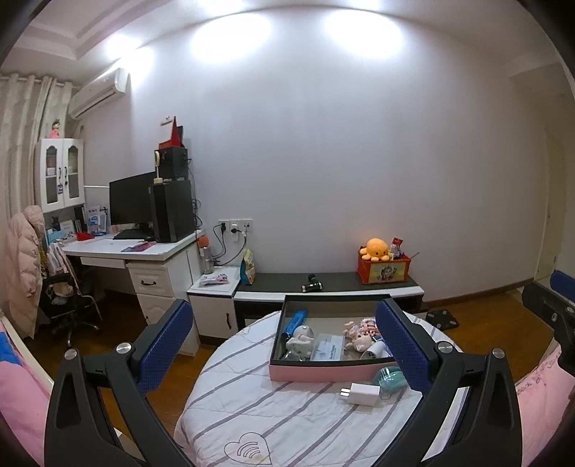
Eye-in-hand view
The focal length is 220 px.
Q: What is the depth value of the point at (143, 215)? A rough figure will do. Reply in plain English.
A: 1.4 metres.
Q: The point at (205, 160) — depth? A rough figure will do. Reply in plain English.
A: It's 1.4 metres away.
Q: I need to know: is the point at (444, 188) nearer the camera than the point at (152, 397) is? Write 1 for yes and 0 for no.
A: 0
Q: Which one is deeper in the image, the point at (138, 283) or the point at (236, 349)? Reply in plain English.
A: It's the point at (138, 283).
